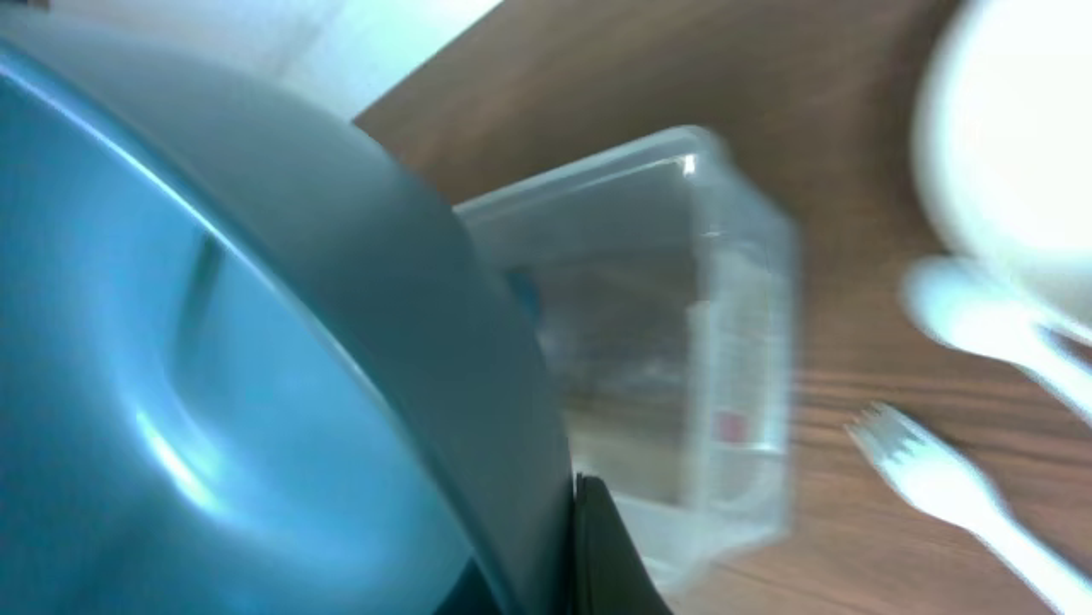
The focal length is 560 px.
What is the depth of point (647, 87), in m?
0.40
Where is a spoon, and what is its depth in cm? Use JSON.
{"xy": [964, 310], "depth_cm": 23.1}
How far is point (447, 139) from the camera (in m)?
0.62
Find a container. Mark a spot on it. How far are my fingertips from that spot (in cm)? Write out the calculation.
Where the fingertips would meet: at (539, 509), depth ≈ 9.5 cm
Container: at (638, 241), depth ≈ 37.3 cm
Ahead = object depth − fingertip depth = 37.3 − 9.5 = 27.8 cm
Right of the fingertips ≈ 6.6 cm
Down from the fingertips ≈ -7.8 cm
Total distance = √(ahead² + right² + down²) = √(27.8² + 6.6² + (-7.8)²) = 29.6 cm
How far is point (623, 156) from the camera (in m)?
0.27
